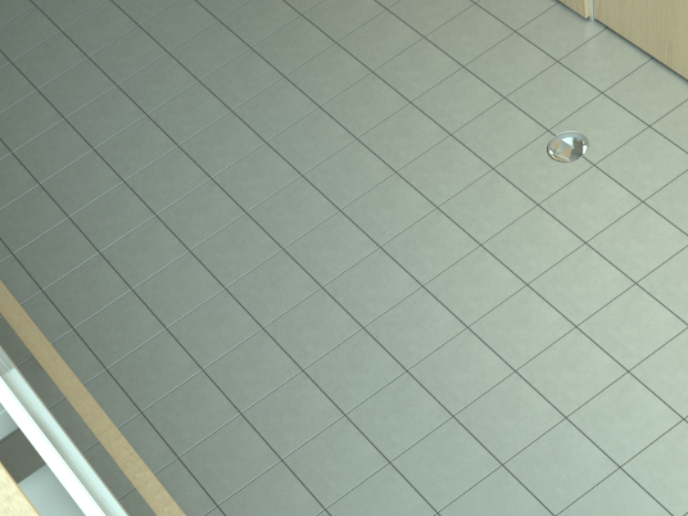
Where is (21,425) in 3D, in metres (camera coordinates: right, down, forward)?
(-0.48, 0.24, 1.67)

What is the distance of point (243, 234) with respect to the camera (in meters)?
5.47

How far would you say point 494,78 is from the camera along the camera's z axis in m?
5.79

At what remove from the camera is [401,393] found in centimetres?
461

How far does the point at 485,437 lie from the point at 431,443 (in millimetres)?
218

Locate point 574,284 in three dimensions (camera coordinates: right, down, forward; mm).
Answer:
(966, 93, 4794)

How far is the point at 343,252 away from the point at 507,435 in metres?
1.30

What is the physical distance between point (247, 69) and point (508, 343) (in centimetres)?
233

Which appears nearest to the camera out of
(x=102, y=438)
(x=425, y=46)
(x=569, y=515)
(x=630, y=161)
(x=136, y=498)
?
(x=102, y=438)

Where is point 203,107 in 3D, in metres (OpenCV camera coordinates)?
(-0.69, -0.69, 6.16)

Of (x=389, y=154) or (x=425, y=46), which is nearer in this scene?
(x=389, y=154)

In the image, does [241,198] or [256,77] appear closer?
[241,198]

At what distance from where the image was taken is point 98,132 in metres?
6.22

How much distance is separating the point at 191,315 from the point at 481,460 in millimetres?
1594

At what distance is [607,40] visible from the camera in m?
5.79

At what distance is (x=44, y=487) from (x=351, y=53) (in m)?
3.78

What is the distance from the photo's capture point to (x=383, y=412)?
4557 millimetres

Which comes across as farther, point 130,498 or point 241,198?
point 241,198

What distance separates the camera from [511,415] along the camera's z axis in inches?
173

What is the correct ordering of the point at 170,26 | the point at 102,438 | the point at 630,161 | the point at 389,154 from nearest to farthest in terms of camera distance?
the point at 102,438, the point at 630,161, the point at 389,154, the point at 170,26

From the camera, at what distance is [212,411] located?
477 centimetres

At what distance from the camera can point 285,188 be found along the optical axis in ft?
18.4

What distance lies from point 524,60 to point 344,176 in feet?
3.45
